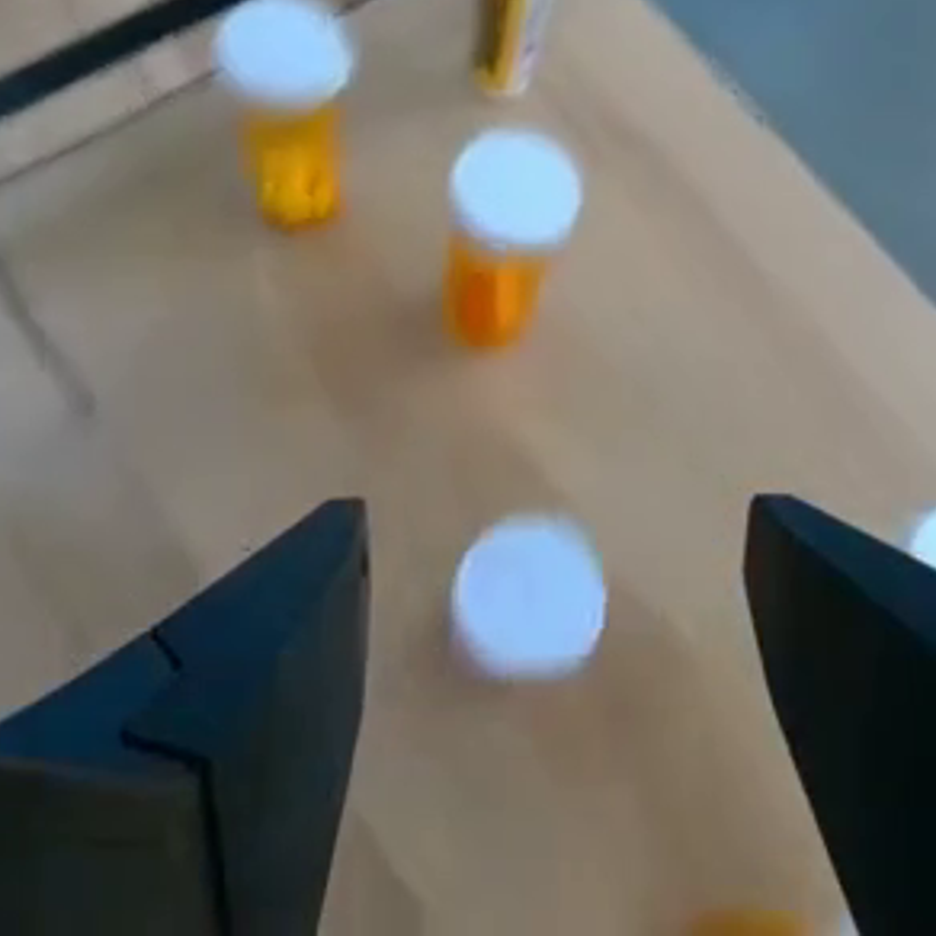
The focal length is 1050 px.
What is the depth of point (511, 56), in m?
0.273
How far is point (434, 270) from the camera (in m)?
0.265
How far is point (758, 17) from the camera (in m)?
1.625
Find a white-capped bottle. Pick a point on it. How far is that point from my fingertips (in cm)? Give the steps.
Where the fingertips would meet: at (576, 537), depth ≈ 10.9 cm
White-capped bottle: at (530, 594), depth ≈ 17.7 cm
Ahead = object depth − fingertip depth = 17.7 − 10.9 = 6.8 cm
Right of the fingertips ≈ -0.1 cm
Down from the fingertips ≈ 2.1 cm
Distance = √(ahead² + right² + down²) = √(6.8² + (-0.1)² + 2.1²) = 7.1 cm
